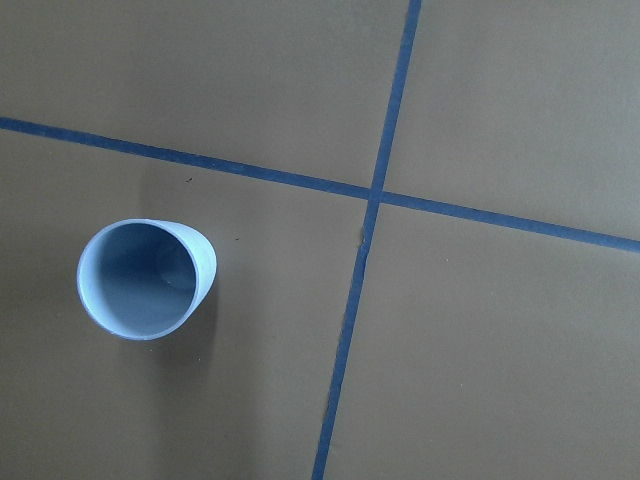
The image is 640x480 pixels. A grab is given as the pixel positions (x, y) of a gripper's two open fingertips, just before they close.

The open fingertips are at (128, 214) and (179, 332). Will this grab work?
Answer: Yes

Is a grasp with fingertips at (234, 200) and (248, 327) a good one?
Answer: No

